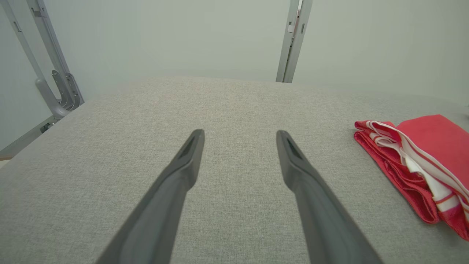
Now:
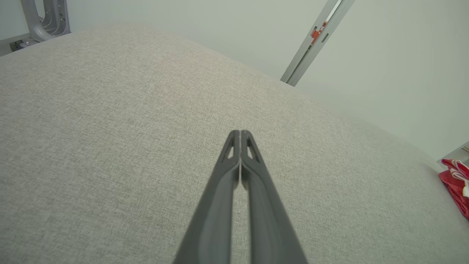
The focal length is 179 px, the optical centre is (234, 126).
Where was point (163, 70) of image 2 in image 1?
[161, 108]
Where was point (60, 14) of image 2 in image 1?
[73, 91]
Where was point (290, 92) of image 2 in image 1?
[280, 89]
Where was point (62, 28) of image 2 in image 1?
[78, 102]
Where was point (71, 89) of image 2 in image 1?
[92, 146]
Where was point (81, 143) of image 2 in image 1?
[107, 185]
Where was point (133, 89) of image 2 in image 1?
[139, 131]
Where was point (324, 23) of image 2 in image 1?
[298, 14]
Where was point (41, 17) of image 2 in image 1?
[59, 99]
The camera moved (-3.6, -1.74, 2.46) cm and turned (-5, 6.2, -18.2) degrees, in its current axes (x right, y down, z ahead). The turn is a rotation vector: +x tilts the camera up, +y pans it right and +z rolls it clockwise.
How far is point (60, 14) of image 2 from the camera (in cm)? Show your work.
Match in image 1: (73, 91)
Lens distortion: too large to triangulate
Estimated depth ≈ 72.9 cm
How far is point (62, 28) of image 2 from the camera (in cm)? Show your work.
Match in image 1: (78, 102)
Lens distortion: too large to triangulate
Estimated depth ≈ 76.4 cm
